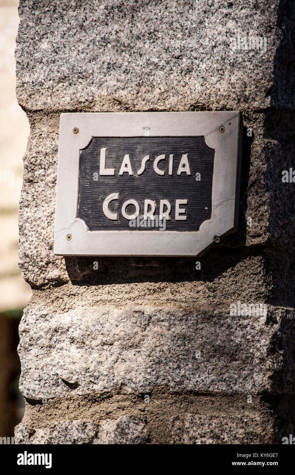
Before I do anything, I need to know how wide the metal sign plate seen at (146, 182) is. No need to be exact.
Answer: The true width of the metal sign plate seen at (146, 182) is 30cm.
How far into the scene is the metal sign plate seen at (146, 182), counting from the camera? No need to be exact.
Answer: The metal sign plate seen at (146, 182) lies at roughly 102cm from the camera.
